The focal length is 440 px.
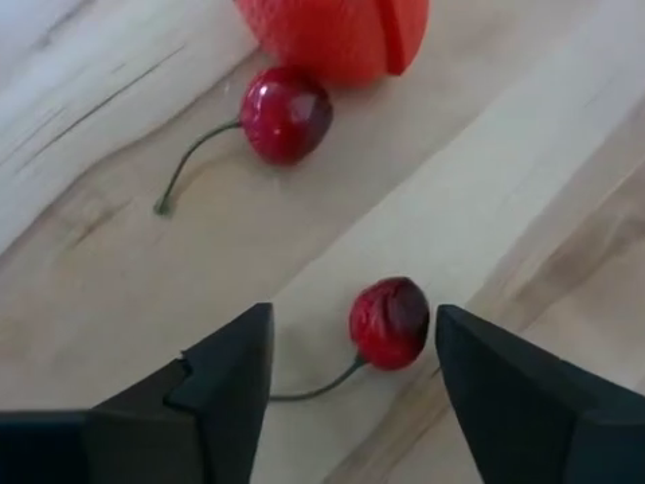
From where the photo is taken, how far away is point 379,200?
12.2 centimetres

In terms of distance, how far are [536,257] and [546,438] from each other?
7.3 cm

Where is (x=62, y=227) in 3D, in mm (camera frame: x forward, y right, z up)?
(111, -67, 4)

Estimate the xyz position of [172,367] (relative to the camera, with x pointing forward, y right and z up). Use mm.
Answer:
(71, -25, -21)

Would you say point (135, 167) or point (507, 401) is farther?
point (135, 167)

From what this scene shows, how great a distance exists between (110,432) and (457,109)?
0.397ft

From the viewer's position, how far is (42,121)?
0.113 m

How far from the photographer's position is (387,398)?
11.6cm

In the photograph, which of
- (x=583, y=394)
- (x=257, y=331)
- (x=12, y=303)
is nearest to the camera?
(x=583, y=394)

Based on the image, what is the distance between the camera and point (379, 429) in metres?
0.115

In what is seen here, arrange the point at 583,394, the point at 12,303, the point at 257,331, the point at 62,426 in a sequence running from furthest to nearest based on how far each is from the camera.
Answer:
the point at 12,303, the point at 257,331, the point at 583,394, the point at 62,426

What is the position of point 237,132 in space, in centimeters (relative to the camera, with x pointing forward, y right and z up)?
(11.9, -2.3, 3.0)

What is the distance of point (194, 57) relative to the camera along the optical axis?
120mm

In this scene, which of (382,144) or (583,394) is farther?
(382,144)

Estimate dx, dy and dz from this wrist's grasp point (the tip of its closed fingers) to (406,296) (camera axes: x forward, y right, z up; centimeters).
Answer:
(-0.4, 1.2, 0.7)

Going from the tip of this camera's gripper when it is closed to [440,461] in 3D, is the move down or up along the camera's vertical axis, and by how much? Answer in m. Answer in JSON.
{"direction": "down", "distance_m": 0.039}

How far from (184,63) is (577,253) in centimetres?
12.4

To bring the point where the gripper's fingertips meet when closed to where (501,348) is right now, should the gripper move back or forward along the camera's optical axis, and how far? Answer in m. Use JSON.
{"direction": "back", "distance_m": 0.030}

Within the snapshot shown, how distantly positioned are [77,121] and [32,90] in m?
0.014

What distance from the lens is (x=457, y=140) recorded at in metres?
0.127

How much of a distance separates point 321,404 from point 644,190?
0.115 m

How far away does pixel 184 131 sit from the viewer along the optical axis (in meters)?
0.117

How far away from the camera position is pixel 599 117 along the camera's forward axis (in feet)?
0.437

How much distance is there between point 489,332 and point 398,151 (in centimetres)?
5.9

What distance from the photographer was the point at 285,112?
4.11 inches

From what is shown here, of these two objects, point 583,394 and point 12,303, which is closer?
point 583,394

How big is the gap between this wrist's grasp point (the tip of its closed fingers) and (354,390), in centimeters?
2.0
